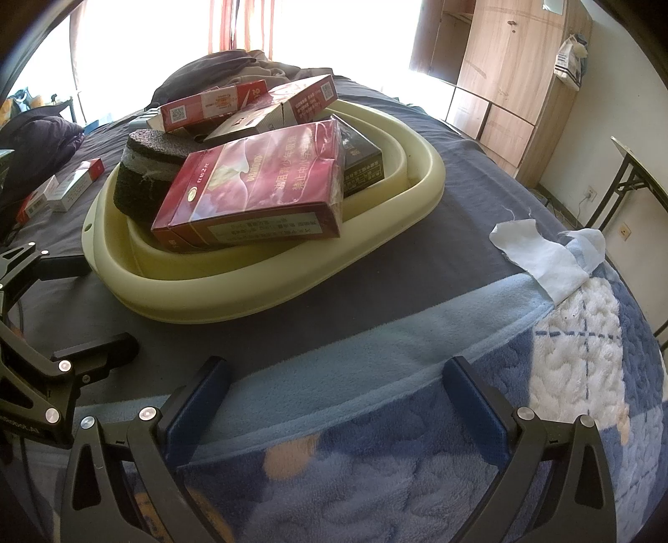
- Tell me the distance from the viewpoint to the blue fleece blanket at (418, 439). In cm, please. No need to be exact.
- 10 centimetres.
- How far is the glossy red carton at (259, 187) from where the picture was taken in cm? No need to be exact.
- 10 centimetres.
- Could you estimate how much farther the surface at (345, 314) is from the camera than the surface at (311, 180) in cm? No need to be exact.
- 5 centimetres.
